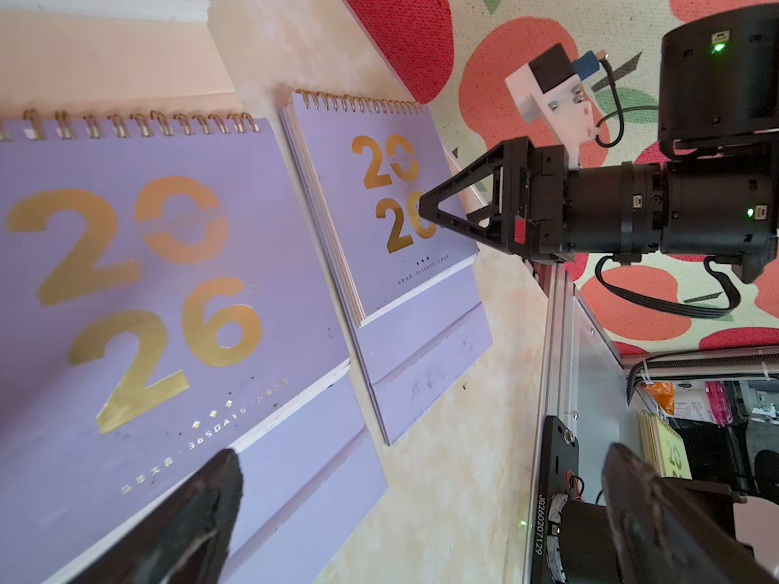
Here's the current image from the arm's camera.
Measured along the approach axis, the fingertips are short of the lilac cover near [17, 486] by 0.012 meters.
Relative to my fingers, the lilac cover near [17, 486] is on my left.
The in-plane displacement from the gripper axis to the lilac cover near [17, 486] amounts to 0.130 meters to the left and 0.029 meters down.
